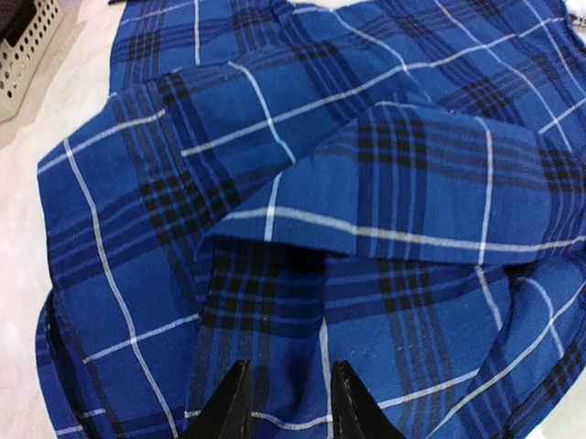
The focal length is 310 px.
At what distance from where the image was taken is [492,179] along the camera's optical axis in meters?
0.154

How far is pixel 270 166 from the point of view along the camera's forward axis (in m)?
0.189

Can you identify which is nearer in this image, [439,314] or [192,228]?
[439,314]

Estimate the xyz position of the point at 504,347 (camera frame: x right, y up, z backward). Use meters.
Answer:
(0.117, -0.073, -0.133)

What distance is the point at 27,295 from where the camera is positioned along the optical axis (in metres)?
0.169

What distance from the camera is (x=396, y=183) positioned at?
0.496 ft

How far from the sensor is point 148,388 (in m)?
0.139

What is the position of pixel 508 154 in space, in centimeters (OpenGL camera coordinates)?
(13.1, 3.6, -15.4)

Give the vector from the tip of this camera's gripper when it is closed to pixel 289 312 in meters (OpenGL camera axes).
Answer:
(-0.001, 0.007, -0.050)

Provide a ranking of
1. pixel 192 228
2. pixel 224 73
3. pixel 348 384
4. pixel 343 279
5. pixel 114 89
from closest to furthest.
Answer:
pixel 348 384 < pixel 343 279 < pixel 192 228 < pixel 224 73 < pixel 114 89

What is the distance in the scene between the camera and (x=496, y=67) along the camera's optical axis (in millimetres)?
234

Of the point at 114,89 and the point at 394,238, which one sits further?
the point at 114,89

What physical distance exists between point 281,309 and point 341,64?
7.29 inches

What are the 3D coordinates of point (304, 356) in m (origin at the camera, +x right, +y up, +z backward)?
(0.006, -0.063, -0.128)

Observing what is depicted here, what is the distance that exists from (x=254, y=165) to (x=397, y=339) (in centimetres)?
12.8

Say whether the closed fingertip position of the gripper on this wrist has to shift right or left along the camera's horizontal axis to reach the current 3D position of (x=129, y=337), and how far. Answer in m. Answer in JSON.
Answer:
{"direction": "left", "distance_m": 0.089}

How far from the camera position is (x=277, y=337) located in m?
0.134

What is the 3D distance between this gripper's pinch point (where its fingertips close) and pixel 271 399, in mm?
39

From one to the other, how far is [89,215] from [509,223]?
24.9 cm

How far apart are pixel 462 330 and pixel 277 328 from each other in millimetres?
99

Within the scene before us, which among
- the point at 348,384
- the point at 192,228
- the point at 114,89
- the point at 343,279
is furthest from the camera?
the point at 114,89

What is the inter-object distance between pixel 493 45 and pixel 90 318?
41.8 centimetres

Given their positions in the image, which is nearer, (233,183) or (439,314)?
(439,314)

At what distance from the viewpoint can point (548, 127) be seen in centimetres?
21.1

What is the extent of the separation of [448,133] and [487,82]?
0.134 m

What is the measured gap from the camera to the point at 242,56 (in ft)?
0.732

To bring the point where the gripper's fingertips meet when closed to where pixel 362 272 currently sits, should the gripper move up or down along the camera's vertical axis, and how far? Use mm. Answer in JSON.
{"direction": "up", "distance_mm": 26}
